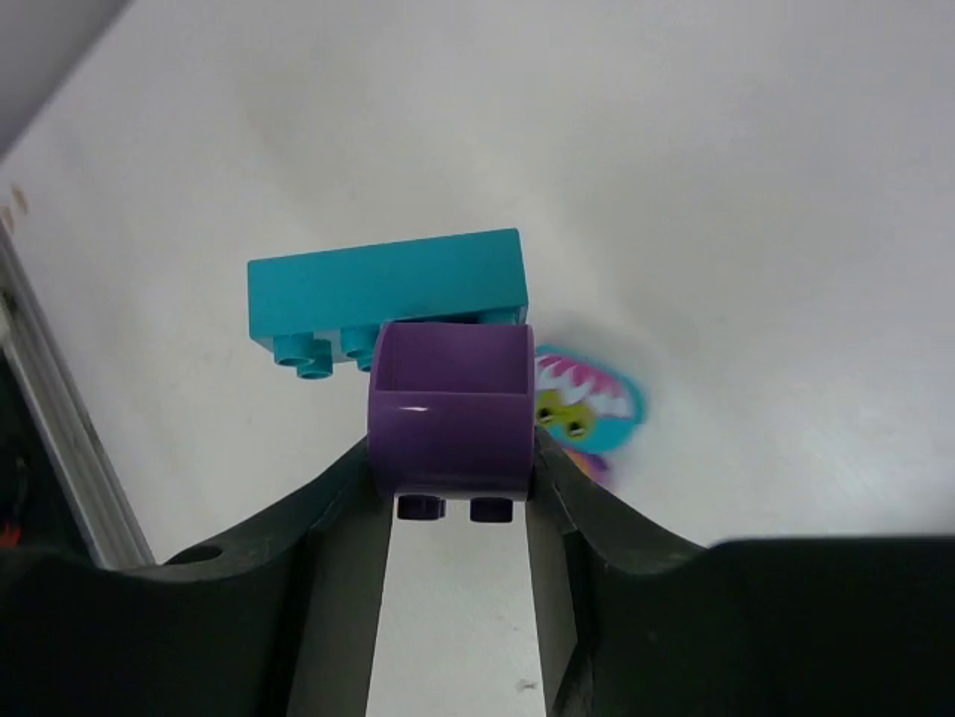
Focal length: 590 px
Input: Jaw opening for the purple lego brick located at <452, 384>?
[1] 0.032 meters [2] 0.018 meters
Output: [1]
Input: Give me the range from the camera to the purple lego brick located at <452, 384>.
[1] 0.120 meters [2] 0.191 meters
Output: [1]
